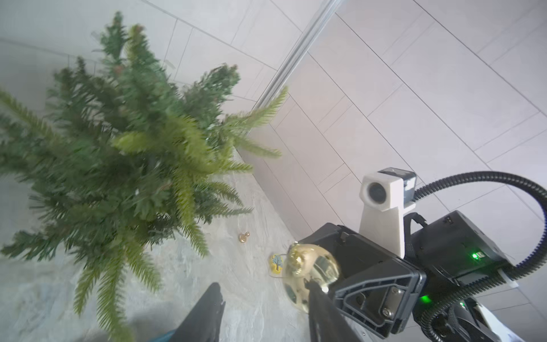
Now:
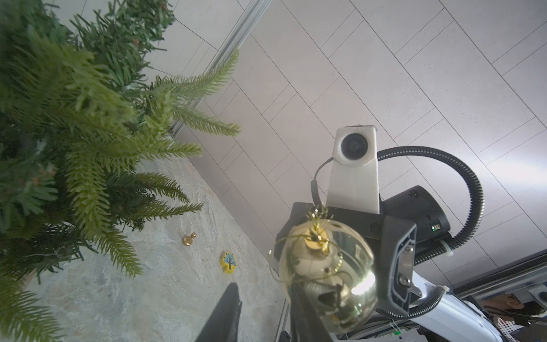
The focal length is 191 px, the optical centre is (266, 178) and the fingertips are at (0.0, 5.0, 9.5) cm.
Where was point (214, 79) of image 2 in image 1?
[266, 112]
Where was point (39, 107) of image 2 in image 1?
[162, 143]
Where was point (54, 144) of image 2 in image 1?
[165, 163]
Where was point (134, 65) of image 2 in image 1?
[213, 114]
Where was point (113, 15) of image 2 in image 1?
[202, 82]
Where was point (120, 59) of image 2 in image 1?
[205, 111]
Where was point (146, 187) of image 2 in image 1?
[215, 192]
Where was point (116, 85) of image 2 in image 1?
[202, 127]
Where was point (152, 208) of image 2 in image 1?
[218, 208]
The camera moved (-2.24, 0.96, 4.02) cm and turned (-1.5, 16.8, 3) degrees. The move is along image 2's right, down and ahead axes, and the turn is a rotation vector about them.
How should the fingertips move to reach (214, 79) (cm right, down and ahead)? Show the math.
Same point in image 1: (266, 112)
Lens distortion: small
Corrected for the turn = (266, 112) rotated by (1.5, -16.8, -3) degrees = (204, 105)
Disparity in y = 105 - 79 = 26 px
Pixels from centre = 105 - 178 = -73 px
Depth = (focal length · move down - pixels from centre · move ahead) / disparity = (191 · 0.96 - (-73) · 4.02) / 26 = (183.36 - (-293.46)) / 26 = 476.82 / 26 = 18.3 cm
Right of the camera ≈ -5.0 cm
Down from the camera ≈ -8.9 cm
From the fingertips = (right, down, depth) - fingertips = (-5.0, -8.9, 18.3) - (0.0, 5.0, 9.5) = (-5.0, -13.9, 8.8) cm
Between the fingers? no
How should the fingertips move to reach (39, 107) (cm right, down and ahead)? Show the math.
Same point in image 1: (162, 143)
Lens distortion: small
Corrected for the turn = (162, 143) rotated by (1.5, -16.8, -3) degrees = (69, 137)
Disparity in x = 69 - 39 = 30 px
Pixels from centre = 69 - 266 = -197 px
Depth = (focal length · move right - pixels from centre · move ahead) / disparity = (191 · (-2.24) - (-197) · 4.02) / 30 = (-427.84 - (-791.94)) / 30 = 364.1 / 30 = 12.1 cm
Right of the camera ≈ -14.4 cm
Down from the camera ≈ -4.3 cm
From the fingertips = (right, down, depth) - fingertips = (-14.4, -4.3, 12.1) - (0.0, 5.0, 9.5) = (-14.4, -9.3, 2.6) cm
Between the fingers? no
